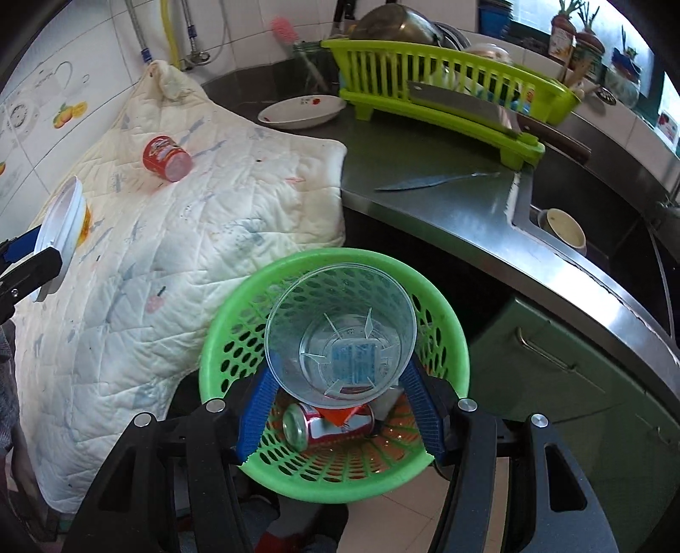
<question>Report the point-to-point distance between the can seen at (306, 426) and the point at (275, 244). Tell me briefly.</question>
<answer>They're about 9.2 inches apart.</answer>
<question>Report the point-to-point distance between the point at (353, 211) and the point at (417, 291). Tell me briefly.</question>
<answer>They're about 5.4 inches apart.</answer>
<question>Report the point-to-point distance between the point at (344, 197) and the point at (255, 423). Tell me briefly.</question>
<answer>They're about 11.8 inches apart.</answer>
<question>Report the point-to-point distance between the point at (202, 468) and the point at (330, 111). Tell me briefly.</question>
<answer>They're about 23.2 inches apart.</answer>
<question>Tell me the distance from the camera to the can seen at (306, 426). Tell me briefly.</question>
<answer>I'd say 10.8 inches.</answer>
<question>I need to know if the point at (202, 468) is closer than 0.88 inches to the camera.</question>
<answer>nope</answer>
<question>Are the camera and the point at (344, 197) separated by more than 6 inches?</question>
<answer>yep</answer>
<question>Which lies at the greater depth: the point at (255, 423) or the point at (417, 291)? Tell me briefly.</question>
<answer>The point at (417, 291).</answer>
